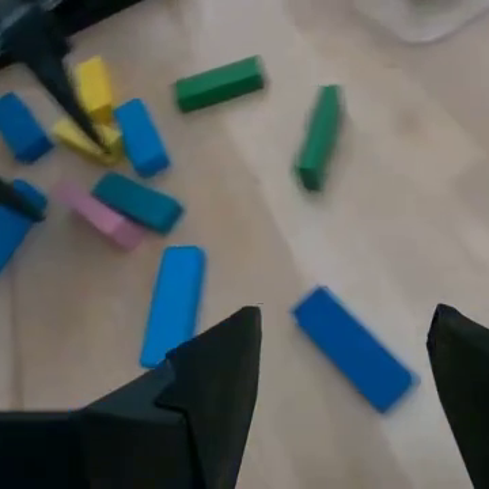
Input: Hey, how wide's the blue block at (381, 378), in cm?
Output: 2.4 cm.
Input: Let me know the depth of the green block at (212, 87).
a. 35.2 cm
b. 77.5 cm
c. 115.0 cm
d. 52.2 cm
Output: a. 35.2 cm
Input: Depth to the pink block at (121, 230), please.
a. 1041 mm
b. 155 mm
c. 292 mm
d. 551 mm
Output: c. 292 mm
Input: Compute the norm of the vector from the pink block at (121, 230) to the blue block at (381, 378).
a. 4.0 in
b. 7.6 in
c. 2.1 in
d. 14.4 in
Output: b. 7.6 in
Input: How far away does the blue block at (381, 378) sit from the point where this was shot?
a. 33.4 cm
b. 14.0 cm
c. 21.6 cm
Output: c. 21.6 cm
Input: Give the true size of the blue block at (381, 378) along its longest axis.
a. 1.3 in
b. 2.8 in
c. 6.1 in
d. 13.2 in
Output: b. 2.8 in
